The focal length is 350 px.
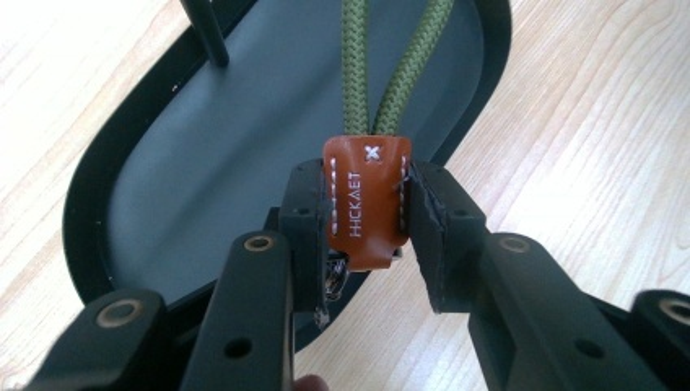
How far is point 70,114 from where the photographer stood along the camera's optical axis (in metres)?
0.199

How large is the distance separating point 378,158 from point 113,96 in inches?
7.25

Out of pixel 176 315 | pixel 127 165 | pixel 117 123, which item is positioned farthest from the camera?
pixel 127 165

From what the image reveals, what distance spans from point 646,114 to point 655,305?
0.854 feet

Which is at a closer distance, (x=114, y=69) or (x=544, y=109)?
(x=114, y=69)

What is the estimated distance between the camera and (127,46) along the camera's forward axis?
0.674ft

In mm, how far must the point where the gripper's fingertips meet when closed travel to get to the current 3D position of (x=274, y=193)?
115

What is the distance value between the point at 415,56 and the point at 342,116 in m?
0.121

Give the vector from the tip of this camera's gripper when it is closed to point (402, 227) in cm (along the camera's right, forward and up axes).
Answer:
(1.2, -0.3, -1.4)

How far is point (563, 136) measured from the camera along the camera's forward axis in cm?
24.0

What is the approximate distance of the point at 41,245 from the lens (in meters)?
0.194

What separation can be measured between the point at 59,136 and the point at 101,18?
0.072m

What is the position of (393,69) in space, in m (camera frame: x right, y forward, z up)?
(0.031, 0.226, 0.081)

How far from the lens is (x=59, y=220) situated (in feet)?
0.641

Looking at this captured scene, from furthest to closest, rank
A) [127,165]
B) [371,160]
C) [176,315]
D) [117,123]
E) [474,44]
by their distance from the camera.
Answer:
1. [474,44]
2. [127,165]
3. [117,123]
4. [371,160]
5. [176,315]

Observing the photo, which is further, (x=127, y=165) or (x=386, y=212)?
(x=127, y=165)

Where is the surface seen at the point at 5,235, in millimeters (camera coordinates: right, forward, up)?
(-185, 191, -22)

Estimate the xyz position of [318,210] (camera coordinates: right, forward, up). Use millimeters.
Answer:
(-6, 83, -4)

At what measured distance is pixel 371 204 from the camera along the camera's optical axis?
3.90 inches

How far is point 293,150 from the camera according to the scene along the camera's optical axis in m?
0.215

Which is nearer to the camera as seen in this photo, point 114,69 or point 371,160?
point 371,160

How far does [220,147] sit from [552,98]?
0.727ft

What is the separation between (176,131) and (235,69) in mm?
51

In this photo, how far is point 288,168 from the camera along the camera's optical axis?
214mm

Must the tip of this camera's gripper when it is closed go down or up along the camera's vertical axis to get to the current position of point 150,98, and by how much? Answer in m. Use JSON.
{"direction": "up", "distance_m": 0.048}

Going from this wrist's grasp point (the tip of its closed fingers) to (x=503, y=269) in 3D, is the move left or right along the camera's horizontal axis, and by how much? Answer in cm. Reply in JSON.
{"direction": "right", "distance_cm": 2.6}

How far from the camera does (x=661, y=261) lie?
0.246 metres
